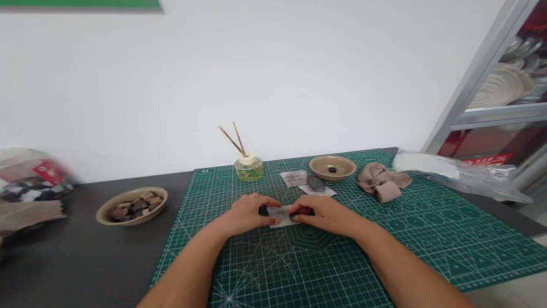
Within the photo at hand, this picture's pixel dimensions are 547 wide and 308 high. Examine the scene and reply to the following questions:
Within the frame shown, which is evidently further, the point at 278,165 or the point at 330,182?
the point at 278,165

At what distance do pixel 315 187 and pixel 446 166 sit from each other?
1.048 feet

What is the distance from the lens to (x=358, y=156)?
572mm

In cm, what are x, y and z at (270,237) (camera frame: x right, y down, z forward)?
(-0.4, 19.3, 32.5)

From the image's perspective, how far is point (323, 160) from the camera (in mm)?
479

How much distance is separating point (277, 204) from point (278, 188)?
6.9 cm

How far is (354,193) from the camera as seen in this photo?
414mm

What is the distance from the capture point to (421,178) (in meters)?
0.44

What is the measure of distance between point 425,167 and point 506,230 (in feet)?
0.63

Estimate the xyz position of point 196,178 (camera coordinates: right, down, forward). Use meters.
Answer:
(-0.201, 0.086, 0.512)

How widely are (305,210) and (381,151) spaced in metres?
0.41

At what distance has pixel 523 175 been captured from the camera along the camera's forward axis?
843 mm

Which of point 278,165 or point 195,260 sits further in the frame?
point 278,165

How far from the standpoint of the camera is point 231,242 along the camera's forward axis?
1.064 ft

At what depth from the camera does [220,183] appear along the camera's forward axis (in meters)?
0.48

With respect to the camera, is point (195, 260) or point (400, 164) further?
point (400, 164)

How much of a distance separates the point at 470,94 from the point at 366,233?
0.61 metres

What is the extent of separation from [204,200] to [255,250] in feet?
0.61

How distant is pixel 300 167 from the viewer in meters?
0.53

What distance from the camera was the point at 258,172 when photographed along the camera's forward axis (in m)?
0.49

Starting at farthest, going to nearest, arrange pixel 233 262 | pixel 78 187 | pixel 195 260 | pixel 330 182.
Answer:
pixel 78 187, pixel 330 182, pixel 233 262, pixel 195 260

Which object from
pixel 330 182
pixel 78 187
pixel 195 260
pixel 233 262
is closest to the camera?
pixel 195 260

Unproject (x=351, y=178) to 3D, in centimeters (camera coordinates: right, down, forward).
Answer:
(19.8, 8.4, 46.1)
